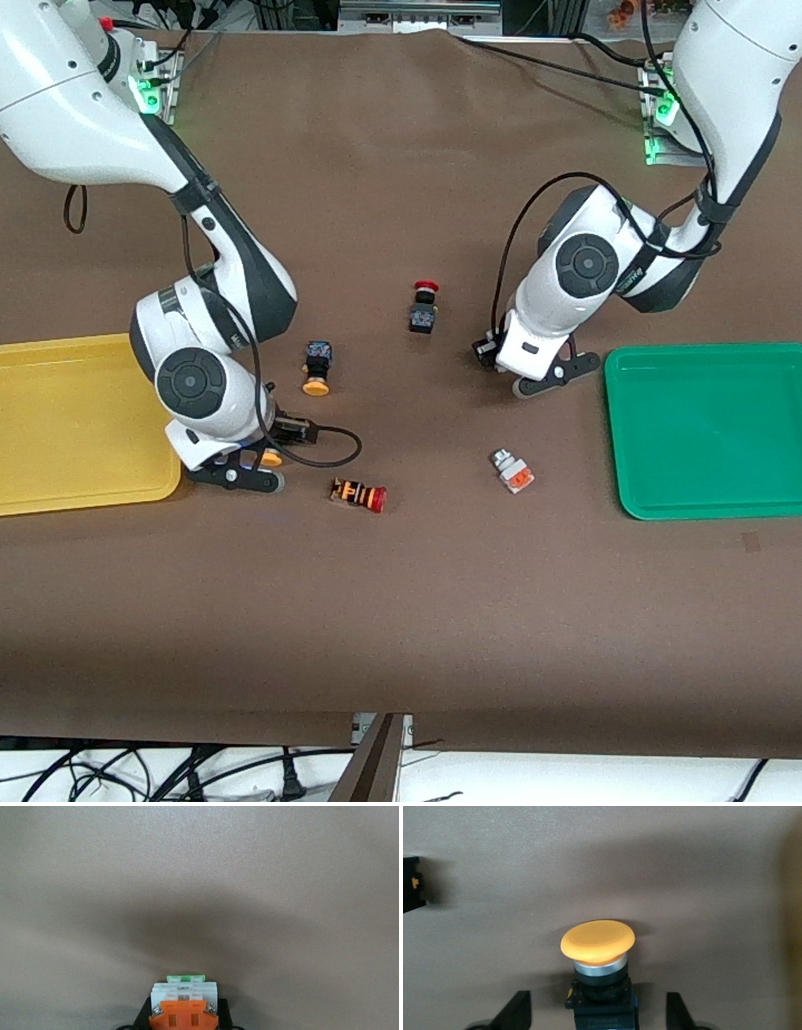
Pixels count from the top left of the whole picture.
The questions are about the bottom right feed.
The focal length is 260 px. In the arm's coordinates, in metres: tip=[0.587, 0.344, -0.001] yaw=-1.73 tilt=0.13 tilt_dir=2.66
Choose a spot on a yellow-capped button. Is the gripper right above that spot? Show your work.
Yellow-capped button: at (599, 996)
Spot straight below the gripper: (601, 1000)
Error right in the image ~ 0.002 m
Error up in the image ~ 0.020 m
Image right, in the arm's axes = (cos(yaw), sin(yaw)) = (cos(-1.73), sin(-1.73)) = (-0.159, -0.987)
Image up, in the arm's axes = (-sin(yaw), cos(yaw)) = (0.987, -0.159)
Move = error right * image right + error up * image up = 0.002 * (-0.159, -0.987) + 0.020 * (0.987, -0.159) = (0.019, -0.005) m
Goal = tip + move = (0.587, 0.344) + (0.019, -0.005) = (0.606, 0.339) m
Length of the move = sqrt(0.019**2 + (-0.005)**2) = 0.01965 m
Lined up (within 0.02 m)? 0.01965 < 0.02, so yes
